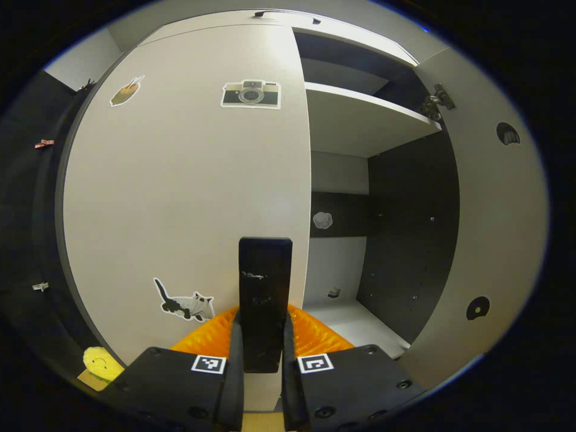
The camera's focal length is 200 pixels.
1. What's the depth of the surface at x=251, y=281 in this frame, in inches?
4.1 inches
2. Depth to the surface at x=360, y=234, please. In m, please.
0.465 metres
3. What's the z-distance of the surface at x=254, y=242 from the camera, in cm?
10.3 centimetres
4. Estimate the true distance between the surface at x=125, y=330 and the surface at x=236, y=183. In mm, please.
222 millimetres
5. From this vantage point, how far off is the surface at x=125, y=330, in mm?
116 millimetres
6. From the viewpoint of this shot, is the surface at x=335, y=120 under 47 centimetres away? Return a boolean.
true
